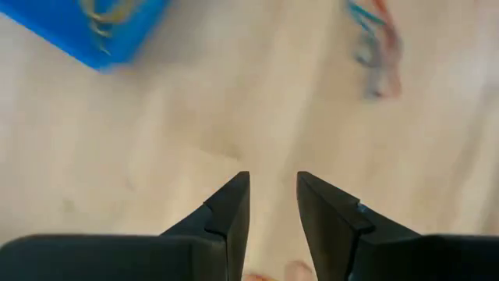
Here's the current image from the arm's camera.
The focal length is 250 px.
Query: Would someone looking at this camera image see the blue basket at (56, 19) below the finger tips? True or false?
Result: False.
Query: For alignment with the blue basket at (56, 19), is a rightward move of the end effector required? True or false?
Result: false
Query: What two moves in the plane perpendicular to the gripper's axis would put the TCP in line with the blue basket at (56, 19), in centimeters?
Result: It's 16.8 cm to the left and 8.0 cm up.
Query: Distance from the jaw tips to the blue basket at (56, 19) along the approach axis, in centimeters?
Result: 12.6 cm or so.
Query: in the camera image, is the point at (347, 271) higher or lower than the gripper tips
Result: In the camera image, the point at (347, 271) appears lower than the gripper tips.
